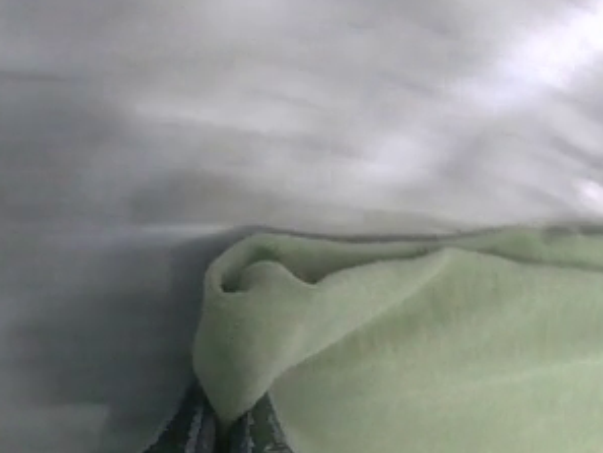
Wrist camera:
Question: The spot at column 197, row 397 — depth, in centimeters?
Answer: 13.0

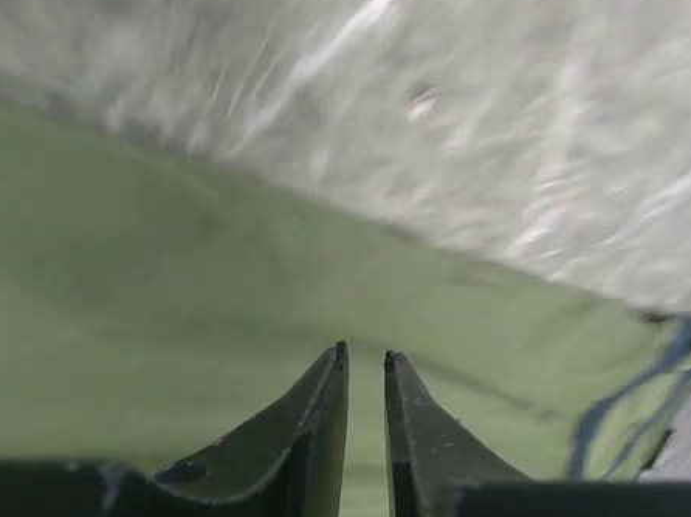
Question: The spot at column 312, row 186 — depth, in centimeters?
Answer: 22.3

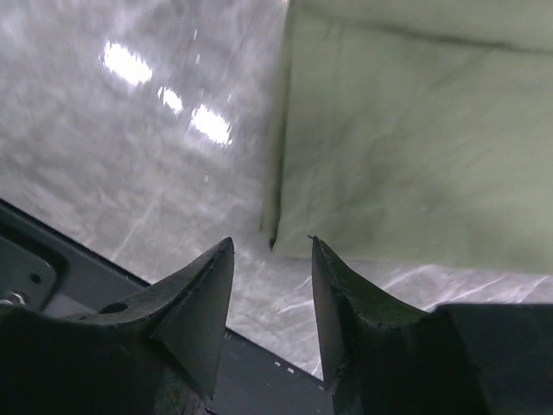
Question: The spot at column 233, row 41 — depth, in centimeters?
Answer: 16.2

